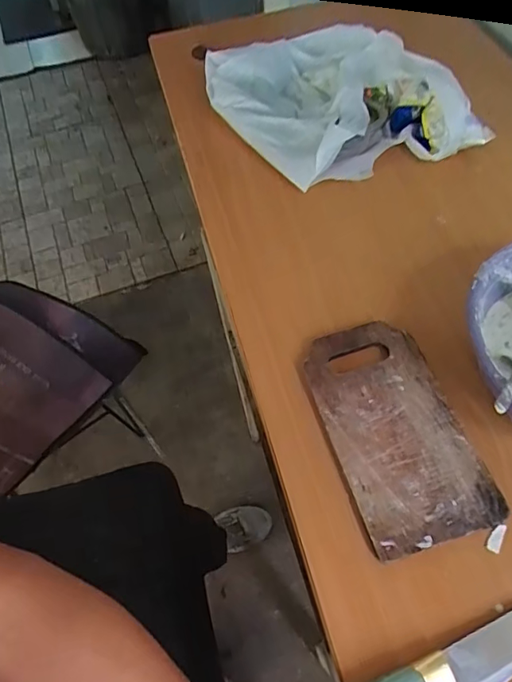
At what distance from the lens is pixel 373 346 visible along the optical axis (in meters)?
0.559

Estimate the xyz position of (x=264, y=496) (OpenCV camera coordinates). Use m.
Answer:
(0.023, 0.424, 1.319)

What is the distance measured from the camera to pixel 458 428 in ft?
1.623

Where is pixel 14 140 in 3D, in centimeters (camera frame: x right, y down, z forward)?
(-114.5, -95.3, 229.4)

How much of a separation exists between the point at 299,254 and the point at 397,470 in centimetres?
38.5

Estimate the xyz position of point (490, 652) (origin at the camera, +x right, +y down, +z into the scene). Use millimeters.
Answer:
(194, 258, 400)

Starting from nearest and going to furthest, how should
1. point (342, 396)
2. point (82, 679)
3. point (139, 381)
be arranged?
point (82, 679), point (342, 396), point (139, 381)

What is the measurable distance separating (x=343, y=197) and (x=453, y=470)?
16.74 inches

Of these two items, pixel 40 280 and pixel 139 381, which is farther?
pixel 40 280

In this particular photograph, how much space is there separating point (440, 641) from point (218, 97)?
2.734ft

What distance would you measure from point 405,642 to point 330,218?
53.3 cm

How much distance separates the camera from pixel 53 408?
3.348ft

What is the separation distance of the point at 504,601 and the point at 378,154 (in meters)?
0.625

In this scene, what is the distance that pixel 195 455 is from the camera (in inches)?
58.50

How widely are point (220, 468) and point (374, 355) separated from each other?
89.8cm

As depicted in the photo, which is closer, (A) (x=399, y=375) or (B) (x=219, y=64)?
(A) (x=399, y=375)

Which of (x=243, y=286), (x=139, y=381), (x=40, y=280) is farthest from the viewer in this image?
(x=40, y=280)

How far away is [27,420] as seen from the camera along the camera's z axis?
3.348ft

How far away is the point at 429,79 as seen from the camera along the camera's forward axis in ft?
2.396

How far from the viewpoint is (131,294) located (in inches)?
69.35

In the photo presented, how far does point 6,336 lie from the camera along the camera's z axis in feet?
3.616

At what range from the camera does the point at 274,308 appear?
31.13 inches

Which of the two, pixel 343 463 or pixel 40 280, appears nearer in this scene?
pixel 343 463
